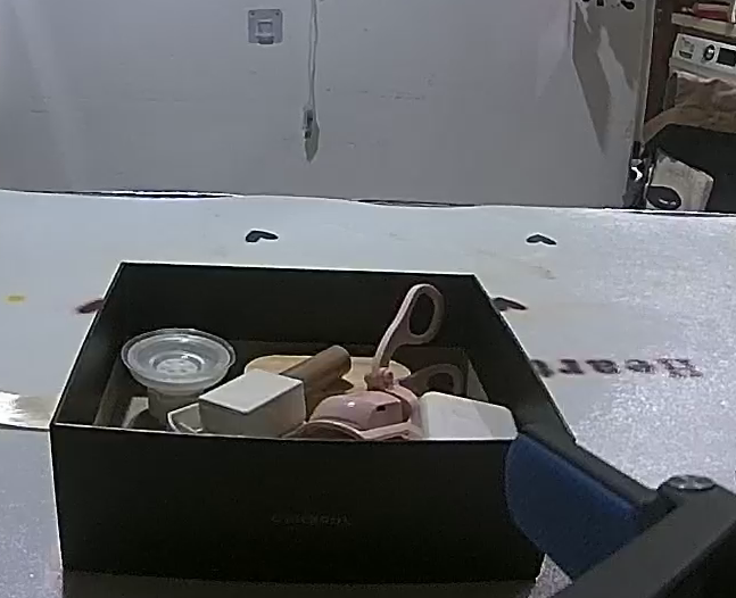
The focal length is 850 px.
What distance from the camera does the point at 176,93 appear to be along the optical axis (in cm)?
132.3

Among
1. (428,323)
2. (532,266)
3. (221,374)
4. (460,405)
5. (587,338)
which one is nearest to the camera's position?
(460,405)

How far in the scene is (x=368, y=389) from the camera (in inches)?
15.97

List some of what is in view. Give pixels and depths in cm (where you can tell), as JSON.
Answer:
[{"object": "white block", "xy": [253, 406], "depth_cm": 36.0}, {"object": "black open box", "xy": [286, 499], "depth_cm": 30.2}, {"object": "clear round lid", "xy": [178, 358]}]

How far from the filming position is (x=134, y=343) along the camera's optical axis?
420 mm

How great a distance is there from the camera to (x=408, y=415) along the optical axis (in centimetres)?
38.9

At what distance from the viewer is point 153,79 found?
1.310 meters

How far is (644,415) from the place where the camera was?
472 mm

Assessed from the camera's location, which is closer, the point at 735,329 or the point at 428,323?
the point at 428,323

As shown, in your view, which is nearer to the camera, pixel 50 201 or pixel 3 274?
pixel 3 274

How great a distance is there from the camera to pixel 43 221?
70.3 cm

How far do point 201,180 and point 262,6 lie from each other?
0.305m

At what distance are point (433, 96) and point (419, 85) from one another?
3.0 centimetres

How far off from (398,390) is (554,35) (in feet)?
3.639

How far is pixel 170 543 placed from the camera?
0.306m

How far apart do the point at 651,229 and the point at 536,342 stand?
0.327 metres

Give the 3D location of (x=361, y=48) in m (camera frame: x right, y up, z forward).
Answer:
(-0.005, 0.403, 1.333)

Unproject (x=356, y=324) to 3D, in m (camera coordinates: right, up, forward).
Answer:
(-0.006, -0.014, 0.465)
